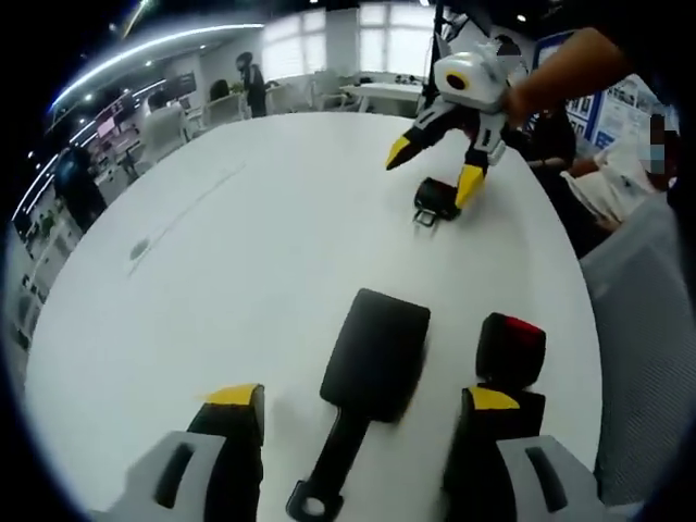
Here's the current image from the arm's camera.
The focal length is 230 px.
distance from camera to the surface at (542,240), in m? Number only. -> 0.241
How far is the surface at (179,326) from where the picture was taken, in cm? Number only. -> 16.2
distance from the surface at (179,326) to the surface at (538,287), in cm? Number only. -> 36.1
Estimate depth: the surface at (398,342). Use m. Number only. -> 0.132
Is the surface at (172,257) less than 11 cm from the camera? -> No
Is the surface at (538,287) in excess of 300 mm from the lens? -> No
